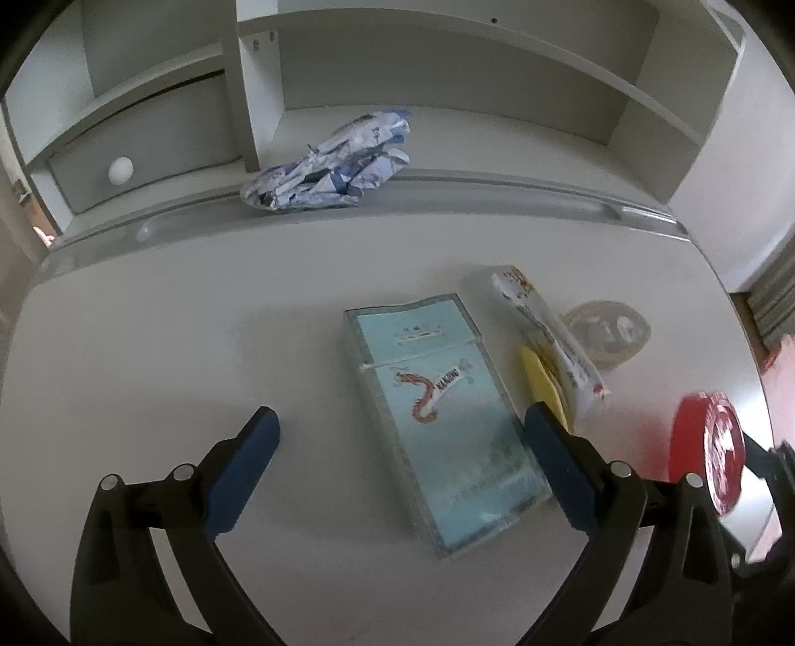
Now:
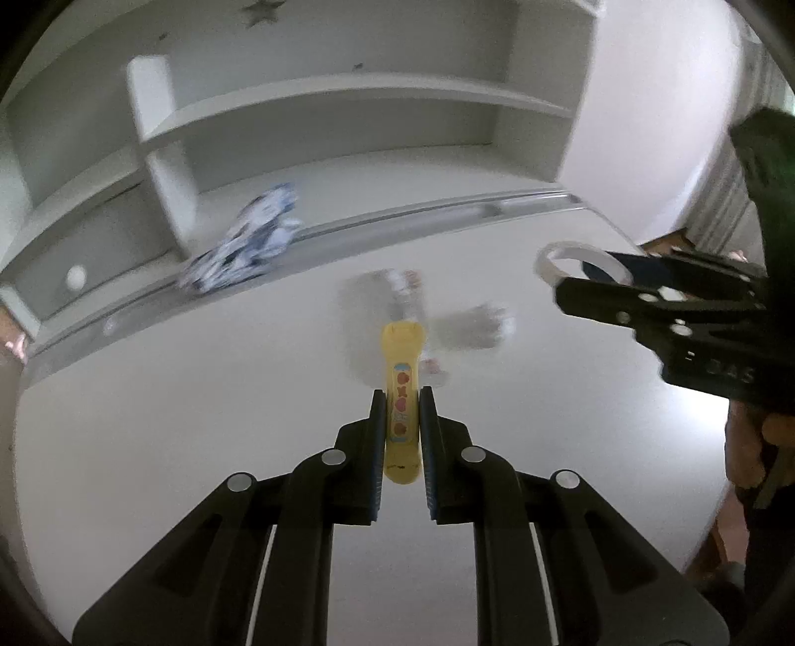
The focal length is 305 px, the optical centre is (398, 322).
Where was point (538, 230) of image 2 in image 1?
[651, 250]
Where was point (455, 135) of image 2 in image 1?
[575, 124]
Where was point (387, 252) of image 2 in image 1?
[504, 222]
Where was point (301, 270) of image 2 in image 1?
[399, 213]
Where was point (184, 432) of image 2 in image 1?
[202, 380]
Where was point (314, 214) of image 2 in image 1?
[421, 157]
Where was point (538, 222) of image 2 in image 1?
[651, 241]
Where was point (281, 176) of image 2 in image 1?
[386, 111]
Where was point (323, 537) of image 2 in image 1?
on the gripper
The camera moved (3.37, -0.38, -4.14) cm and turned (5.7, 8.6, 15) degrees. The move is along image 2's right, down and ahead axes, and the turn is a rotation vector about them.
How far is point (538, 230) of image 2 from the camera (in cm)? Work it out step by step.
In image 1: (651, 250)
Lens distortion: too large to triangulate
Estimated depth ≈ 29.1 cm
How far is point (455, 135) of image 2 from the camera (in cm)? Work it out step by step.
In image 1: (575, 124)
Lens distortion: too large to triangulate
Estimated depth ≈ 40.9 cm
